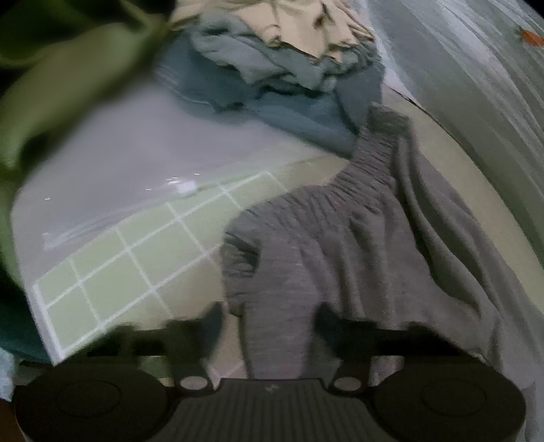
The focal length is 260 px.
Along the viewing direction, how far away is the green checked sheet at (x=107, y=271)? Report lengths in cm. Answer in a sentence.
The depth is 16 centimetres.
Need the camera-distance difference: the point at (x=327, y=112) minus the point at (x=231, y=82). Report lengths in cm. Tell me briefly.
Something like 6 centimetres.
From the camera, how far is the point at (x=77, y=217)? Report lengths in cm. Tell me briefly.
Depth: 17 centimetres.
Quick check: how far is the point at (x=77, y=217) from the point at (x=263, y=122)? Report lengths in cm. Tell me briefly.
Somewhere around 21 centimetres.
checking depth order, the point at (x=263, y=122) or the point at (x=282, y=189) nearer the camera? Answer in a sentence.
The point at (x=282, y=189) sits closer.
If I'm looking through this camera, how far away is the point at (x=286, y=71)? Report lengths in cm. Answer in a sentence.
The point at (x=286, y=71) sits about 24 centimetres away.
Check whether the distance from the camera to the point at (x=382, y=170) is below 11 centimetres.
no
